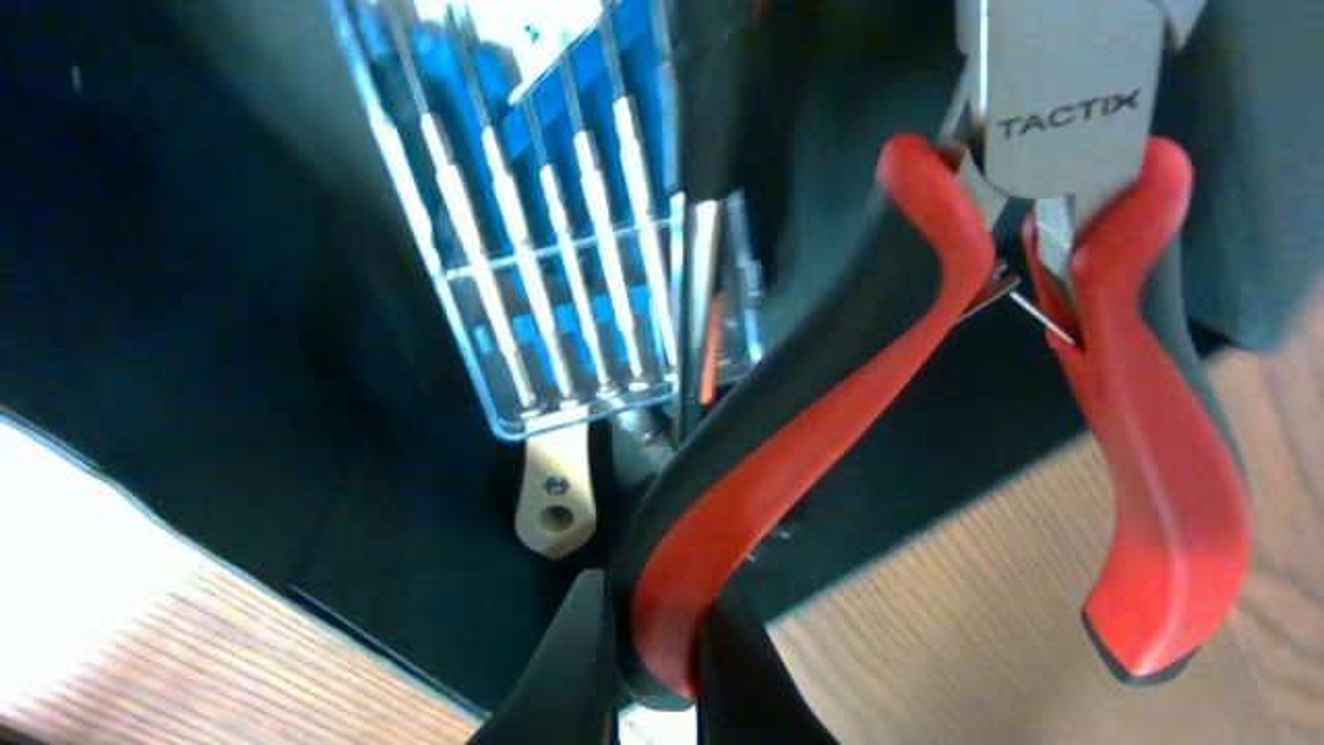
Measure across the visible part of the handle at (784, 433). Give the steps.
Actual span: about 6.8 cm
Opposite edges: (624, 666), (957, 182)
Apparent span = sqrt((957 - 624)^2 + (666 - 182)^2) = 587 px
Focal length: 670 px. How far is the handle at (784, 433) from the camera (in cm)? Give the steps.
Distance from the camera = focal length * actual span / apparent span = 670 * 6.8 / 587 = 7.8 cm
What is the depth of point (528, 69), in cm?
13.2
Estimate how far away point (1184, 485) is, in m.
0.079
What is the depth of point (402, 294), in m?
0.178
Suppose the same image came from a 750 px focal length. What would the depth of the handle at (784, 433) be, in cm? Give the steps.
Distance from the camera = focal length * actual span / apparent span = 750 * 6.8 / 587 = 8.7 cm
